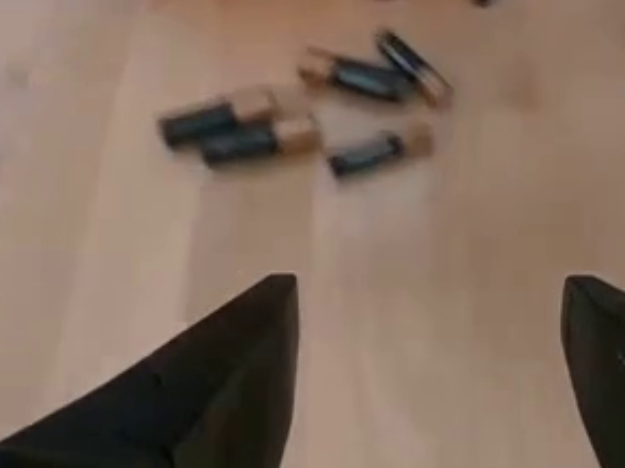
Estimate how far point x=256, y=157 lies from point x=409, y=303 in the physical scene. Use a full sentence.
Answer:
The distance from point x=409, y=303 to point x=256, y=157 is 93 millimetres.
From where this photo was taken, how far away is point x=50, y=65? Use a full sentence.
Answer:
The depth at point x=50, y=65 is 349 millimetres.
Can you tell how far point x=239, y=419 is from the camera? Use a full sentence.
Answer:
As far as I can tell, point x=239, y=419 is 75 millimetres from the camera.
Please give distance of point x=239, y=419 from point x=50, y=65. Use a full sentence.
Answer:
In the real scene, point x=239, y=419 and point x=50, y=65 are separated by 316 millimetres, point to point.
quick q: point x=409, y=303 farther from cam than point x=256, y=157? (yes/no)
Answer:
No
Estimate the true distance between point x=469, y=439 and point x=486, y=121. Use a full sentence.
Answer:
From point x=469, y=439 to point x=486, y=121 it is 128 millimetres.
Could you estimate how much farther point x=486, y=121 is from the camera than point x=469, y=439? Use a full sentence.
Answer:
The depth of point x=486, y=121 exceeds that of point x=469, y=439 by 53 millimetres.
